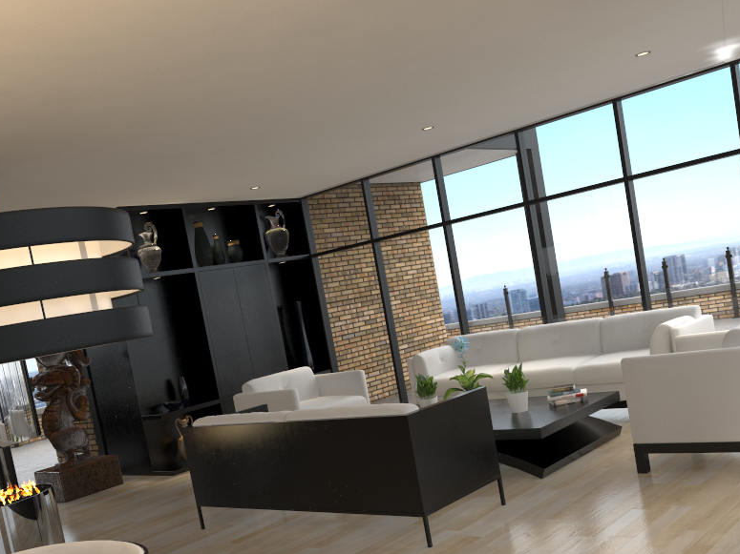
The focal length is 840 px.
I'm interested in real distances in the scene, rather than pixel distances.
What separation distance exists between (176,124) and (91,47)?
169cm

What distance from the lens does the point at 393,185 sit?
9.48m

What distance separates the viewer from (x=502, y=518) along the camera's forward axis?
4852 millimetres

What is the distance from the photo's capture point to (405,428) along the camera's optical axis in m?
4.54

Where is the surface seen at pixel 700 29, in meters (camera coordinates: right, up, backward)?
(2.15, 1.60, -5.88)

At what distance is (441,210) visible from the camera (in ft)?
29.7

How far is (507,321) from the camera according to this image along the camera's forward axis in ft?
28.6

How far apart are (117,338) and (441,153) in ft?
25.0

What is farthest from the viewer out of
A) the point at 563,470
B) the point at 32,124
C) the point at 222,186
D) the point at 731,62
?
the point at 222,186

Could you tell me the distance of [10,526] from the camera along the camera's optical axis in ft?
16.8

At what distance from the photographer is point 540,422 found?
5.79 m

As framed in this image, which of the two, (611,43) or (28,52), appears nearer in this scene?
(28,52)

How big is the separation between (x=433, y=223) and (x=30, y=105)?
529 cm

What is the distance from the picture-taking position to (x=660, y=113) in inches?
300

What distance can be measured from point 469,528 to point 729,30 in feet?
12.6

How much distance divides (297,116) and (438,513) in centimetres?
289

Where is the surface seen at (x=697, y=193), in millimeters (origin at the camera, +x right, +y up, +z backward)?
(2773, 693, -7468)

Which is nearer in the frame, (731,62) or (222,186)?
(731,62)

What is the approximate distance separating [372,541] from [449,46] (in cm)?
290

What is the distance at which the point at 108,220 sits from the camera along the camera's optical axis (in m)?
1.63

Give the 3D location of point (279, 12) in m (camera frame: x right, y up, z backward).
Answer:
(-0.41, 1.17, -3.95)

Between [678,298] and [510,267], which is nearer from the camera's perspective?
[678,298]

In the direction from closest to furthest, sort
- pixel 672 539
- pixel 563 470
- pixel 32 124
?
pixel 672 539, pixel 32 124, pixel 563 470
